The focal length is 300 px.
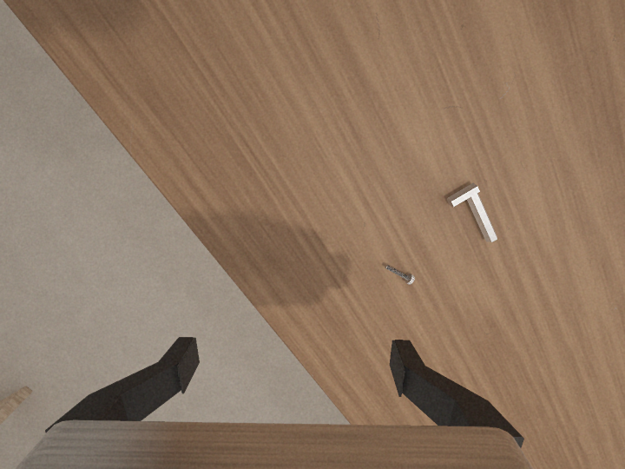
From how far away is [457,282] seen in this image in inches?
8.27

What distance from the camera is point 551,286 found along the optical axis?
21.4cm

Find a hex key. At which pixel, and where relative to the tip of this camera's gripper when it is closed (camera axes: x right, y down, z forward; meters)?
[476, 208], offset (0.110, -0.073, 0.038)

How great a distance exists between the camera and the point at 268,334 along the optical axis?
1197mm

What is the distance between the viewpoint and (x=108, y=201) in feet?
3.231

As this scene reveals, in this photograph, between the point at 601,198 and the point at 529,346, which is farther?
the point at 529,346

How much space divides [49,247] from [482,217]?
1.319 m

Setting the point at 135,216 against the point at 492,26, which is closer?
the point at 492,26

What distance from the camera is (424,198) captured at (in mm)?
188

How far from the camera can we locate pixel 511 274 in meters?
0.209

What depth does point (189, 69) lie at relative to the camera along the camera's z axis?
0.517 feet

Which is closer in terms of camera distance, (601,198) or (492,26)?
(492,26)

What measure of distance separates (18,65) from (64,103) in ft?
0.454

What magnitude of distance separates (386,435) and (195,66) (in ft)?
0.595

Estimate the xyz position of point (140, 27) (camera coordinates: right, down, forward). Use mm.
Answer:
(-86, -104, 150)

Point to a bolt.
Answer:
[407,278]

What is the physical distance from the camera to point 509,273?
209mm

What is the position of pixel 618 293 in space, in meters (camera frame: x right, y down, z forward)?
(0.223, 0.043, 0.219)

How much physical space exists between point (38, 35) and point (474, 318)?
31.1 centimetres
